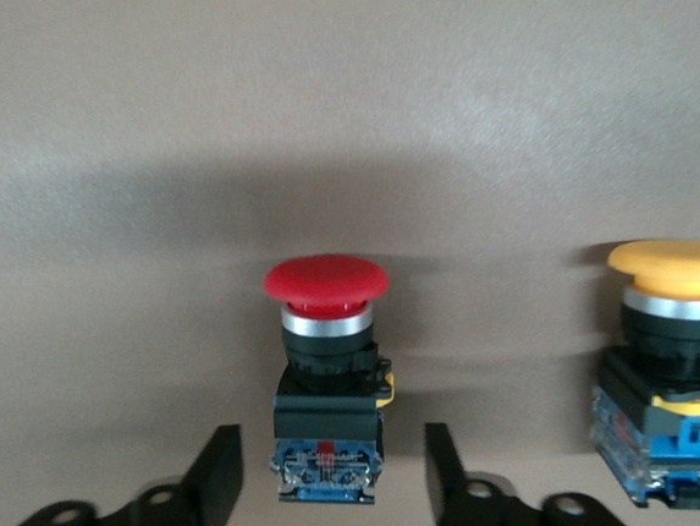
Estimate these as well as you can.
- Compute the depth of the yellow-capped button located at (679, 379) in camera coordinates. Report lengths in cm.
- 13.3 cm
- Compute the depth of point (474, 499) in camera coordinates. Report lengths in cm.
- 10.7 cm
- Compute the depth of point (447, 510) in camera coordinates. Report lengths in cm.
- 10.4 cm
